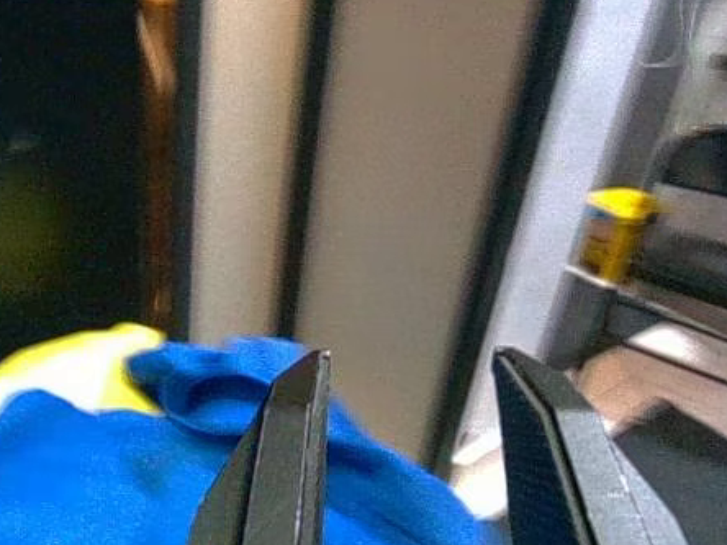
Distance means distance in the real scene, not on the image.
Query: How far is point (x=18, y=418) located from point (x=308, y=167)?
Result: That's roughly 74.2 cm.
Query: Please tell me the depth of point (x=308, y=167) as seen from the camera.
Result: It's about 92.2 cm away.
Query: Camera-to-point (x=392, y=4) range?
Result: Close to 87.9 cm.
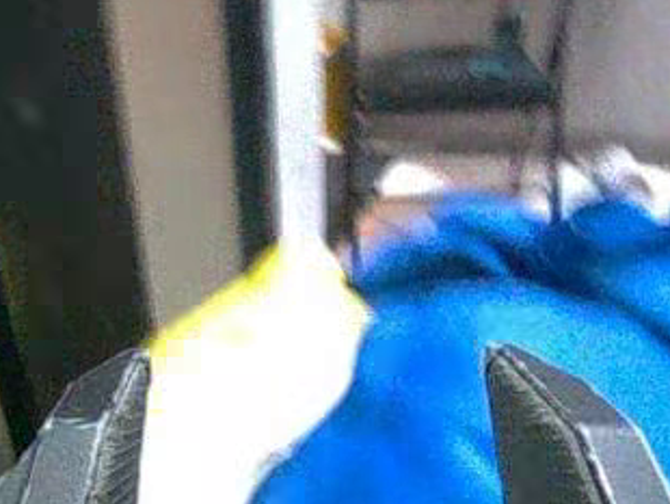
Query: How far is point (x=297, y=193) located from point (x=109, y=277)?
Result: That's roughly 91.4 cm.
Query: Please tell me the depth of point (x=109, y=277) as seen from the camera.
Result: It's about 37.1 cm away.
Query: Camera-to-point (x=52, y=87) range?
Result: Close to 31.6 cm.
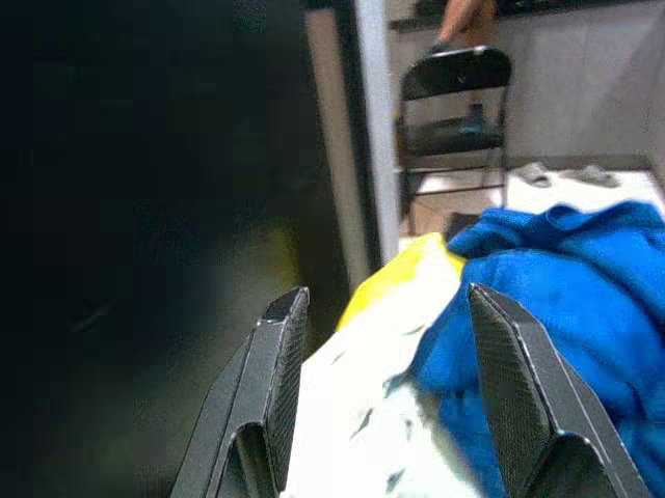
Query: How far is point (x=371, y=247) located from point (x=241, y=471)?
Result: That's roughly 119.7 cm.
Query: Please tell me the depth of point (x=384, y=218) as seen from the camera.
Result: It's about 128.8 cm away.
Query: Camera-to-point (x=390, y=419) range?
Result: Close to 24.7 cm.
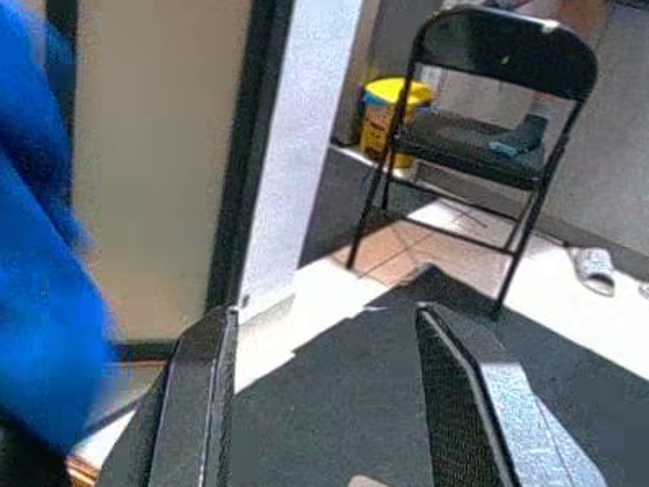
Query: How far is point (x=247, y=61) located from point (x=267, y=71)?
Result: That's roughly 3.7 cm.
Query: Please tell me the depth of point (x=499, y=433) as seen from the camera.
Result: It's about 7.9 cm away.
Query: Camera-to-point (x=239, y=54) range?
Result: Close to 104.6 cm.
